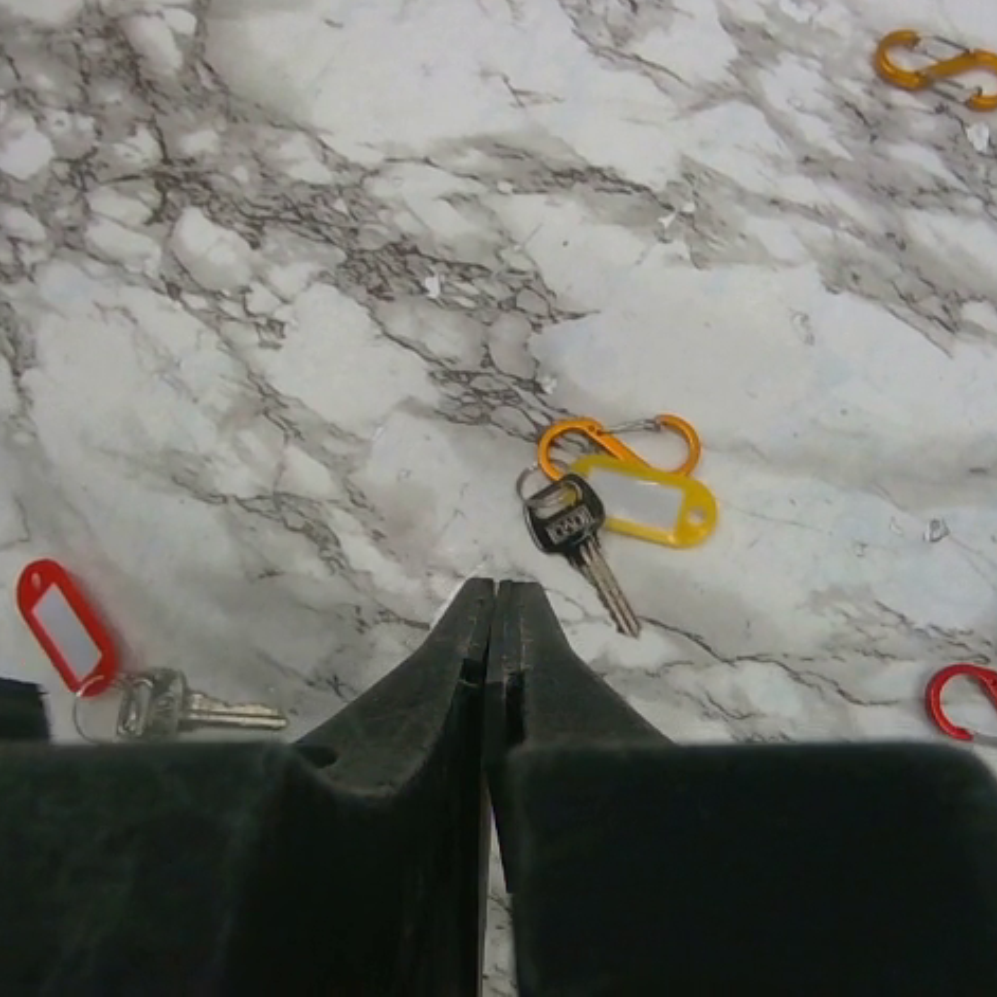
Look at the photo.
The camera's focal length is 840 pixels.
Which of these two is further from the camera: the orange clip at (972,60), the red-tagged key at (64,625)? the orange clip
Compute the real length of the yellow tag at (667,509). 0.039 meters
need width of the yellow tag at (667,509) 0.021 meters
